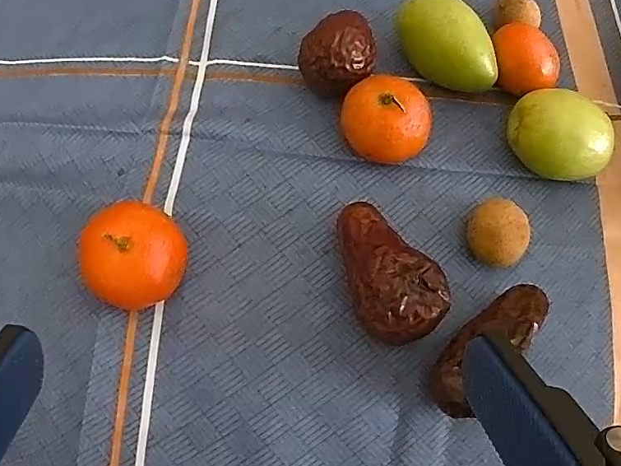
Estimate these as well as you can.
Say someone nudges the small brown fruit at pixel (497,224) straight toward the middle of the picture. Would it slide left or right?

left

Pushed sideways the short way to the frame's border, which border does the green fruit at pixel (442,34) hit, right or left?

right

If the image were rotated 180 degrees, which side would the green fruit at pixel (442,34) be on, right or left?

left

With a dark bar growing down from the image's top, would the green fruit at pixel (442,34) stay uncovered longer than the small brown fruit at pixel (497,224)?

no

With scissors working up from the picture's bottom, which of the green fruit at pixel (442,34) or the small brown fruit at pixel (497,224) do they reach first?

the small brown fruit

